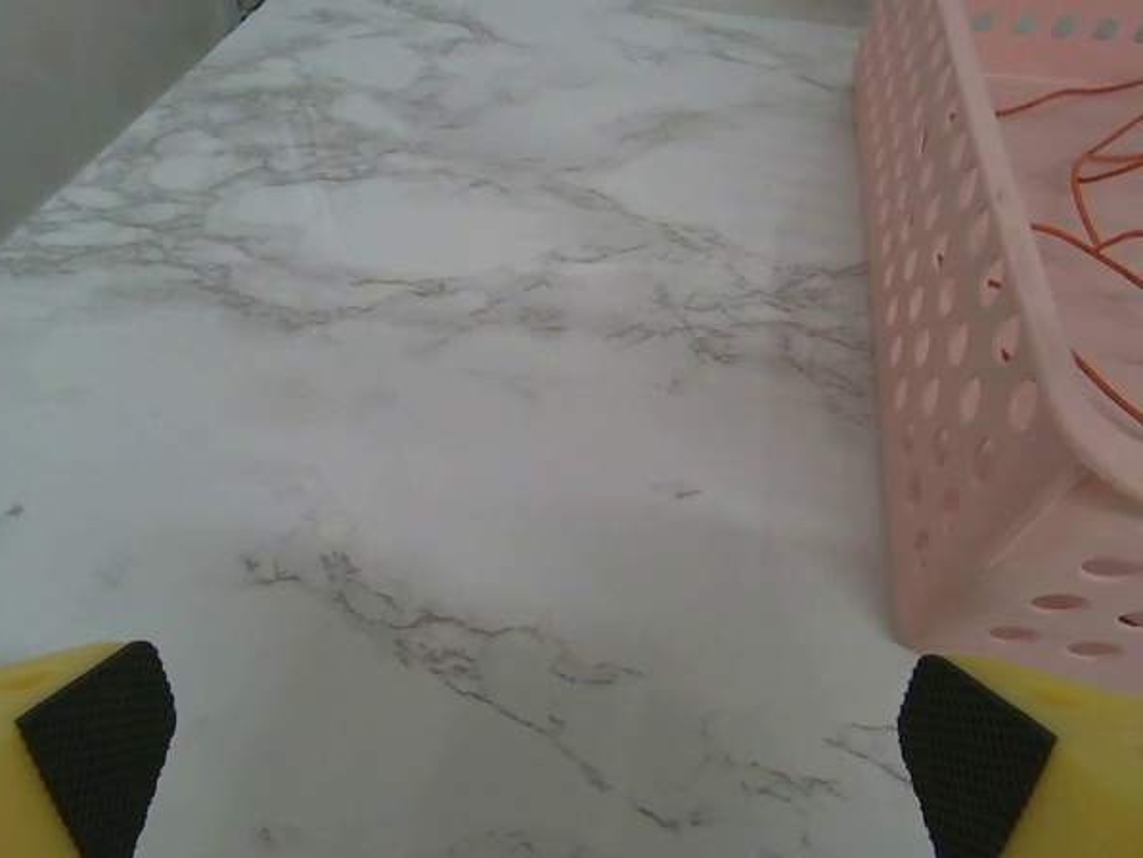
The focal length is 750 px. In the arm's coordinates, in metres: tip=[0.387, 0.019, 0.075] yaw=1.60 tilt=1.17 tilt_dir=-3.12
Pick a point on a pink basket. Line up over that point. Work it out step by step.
Pink basket: pixel (1013, 464)
Going straight down, the gripper lands at: (533, 812)
Gap right in the image ≈ 0.076 m
Gap up in the image ≈ 0.038 m
Image right, in the arm's axes = (cos(yaw), sin(yaw)) = (cos(1.60), sin(1.60)) = (-0.029, 1.000)
Image up, in the arm's axes = (-sin(yaw), cos(yaw)) = (-1.000, -0.029)
Move = gap right × image right + gap up × image up = 0.076 × (-0.029, 1.000) + 0.038 × (-1.000, -0.029) = (-0.040, 0.075) m
New position = tip + move = (0.387, 0.019) + (-0.040, 0.075) = (0.347, 0.094) m
Length of the move = √((-0.040)² + 0.075²) = 0.085 m
Lined up to begin with (within 0.02 m)? 0.085 ≥ 0.02, so no
